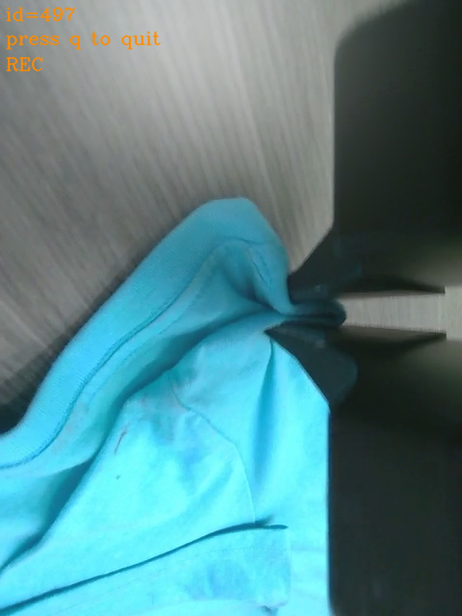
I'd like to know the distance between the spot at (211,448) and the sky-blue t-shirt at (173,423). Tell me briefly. 1.0 inches or so.
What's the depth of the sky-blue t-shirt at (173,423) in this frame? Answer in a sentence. I'd estimate 5.8 inches.
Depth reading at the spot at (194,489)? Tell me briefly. 6.8 inches, roughly.
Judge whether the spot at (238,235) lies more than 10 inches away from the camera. No.
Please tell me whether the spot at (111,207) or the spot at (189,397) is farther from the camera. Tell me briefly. The spot at (189,397), by depth.
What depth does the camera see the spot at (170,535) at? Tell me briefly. 7.2 inches from the camera.
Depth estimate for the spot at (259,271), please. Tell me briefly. Around 5.1 inches.
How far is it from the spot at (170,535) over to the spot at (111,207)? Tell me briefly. Estimated: 6.2 inches.
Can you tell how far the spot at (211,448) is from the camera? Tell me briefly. 6.4 inches from the camera.
